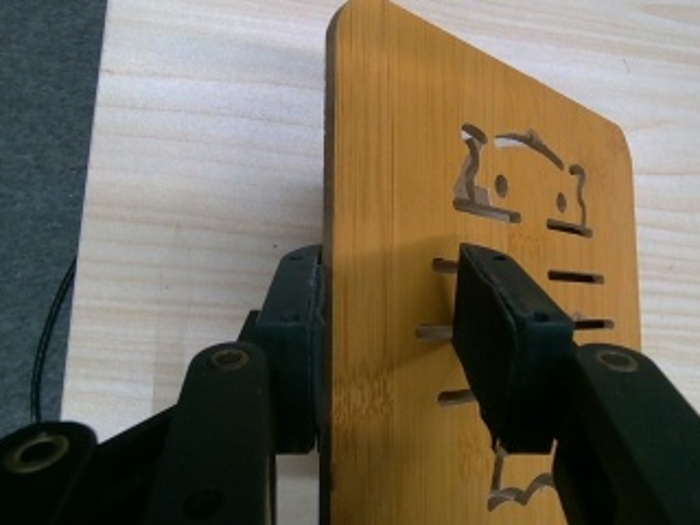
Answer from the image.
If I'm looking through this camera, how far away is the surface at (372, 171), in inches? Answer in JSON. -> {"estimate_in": 3.8}
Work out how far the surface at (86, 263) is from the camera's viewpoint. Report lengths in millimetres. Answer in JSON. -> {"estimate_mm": 150}
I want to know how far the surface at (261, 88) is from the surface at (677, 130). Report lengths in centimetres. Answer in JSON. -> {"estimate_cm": 16.4}
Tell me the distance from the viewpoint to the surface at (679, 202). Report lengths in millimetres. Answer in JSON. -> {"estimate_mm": 186}
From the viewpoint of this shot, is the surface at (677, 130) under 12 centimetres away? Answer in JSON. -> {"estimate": false}
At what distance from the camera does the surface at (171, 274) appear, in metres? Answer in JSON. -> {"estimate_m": 0.154}
